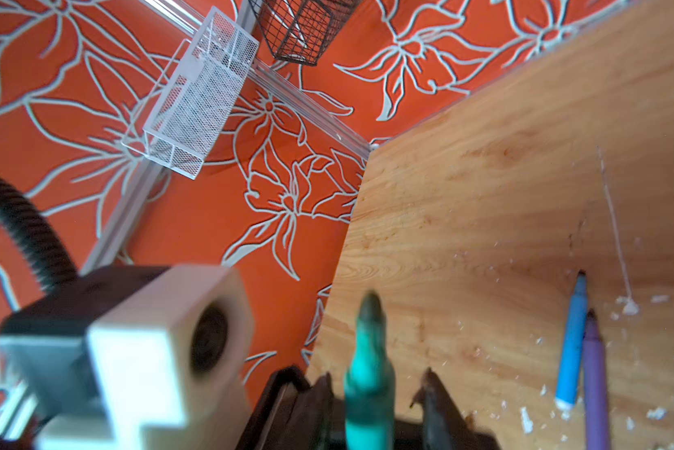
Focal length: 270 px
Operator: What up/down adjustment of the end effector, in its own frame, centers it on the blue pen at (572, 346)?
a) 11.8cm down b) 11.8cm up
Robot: a
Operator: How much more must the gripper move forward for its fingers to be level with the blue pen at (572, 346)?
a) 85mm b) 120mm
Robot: b
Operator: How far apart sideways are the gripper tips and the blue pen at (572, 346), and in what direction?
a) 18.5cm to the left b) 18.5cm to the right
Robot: b
